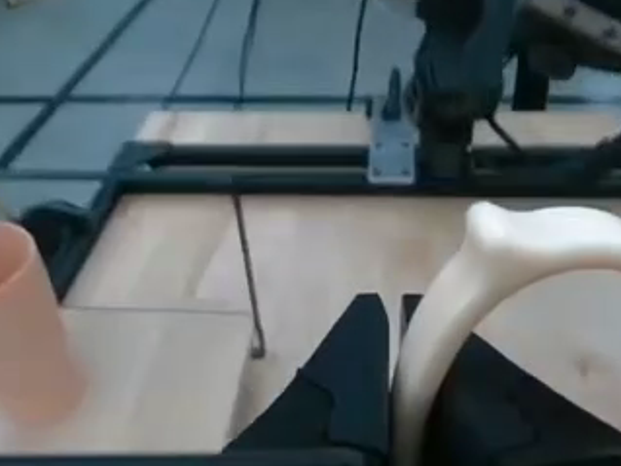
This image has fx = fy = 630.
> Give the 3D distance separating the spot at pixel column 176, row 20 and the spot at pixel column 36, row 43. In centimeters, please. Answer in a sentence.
The spot at pixel column 176, row 20 and the spot at pixel column 36, row 43 are 72 centimeters apart.
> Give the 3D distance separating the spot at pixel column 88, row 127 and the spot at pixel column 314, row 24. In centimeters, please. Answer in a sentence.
The spot at pixel column 88, row 127 and the spot at pixel column 314, row 24 are 127 centimeters apart.
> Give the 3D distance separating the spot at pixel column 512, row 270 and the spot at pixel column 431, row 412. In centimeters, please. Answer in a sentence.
The spot at pixel column 512, row 270 and the spot at pixel column 431, row 412 are 2 centimeters apart.
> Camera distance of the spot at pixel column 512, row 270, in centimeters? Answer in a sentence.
The estimated depth of the spot at pixel column 512, row 270 from the camera is 8 centimeters.
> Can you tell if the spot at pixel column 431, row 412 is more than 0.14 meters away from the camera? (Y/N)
N
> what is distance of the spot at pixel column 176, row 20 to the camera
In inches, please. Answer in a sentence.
The spot at pixel column 176, row 20 lies at roughly 133 inches from the camera.
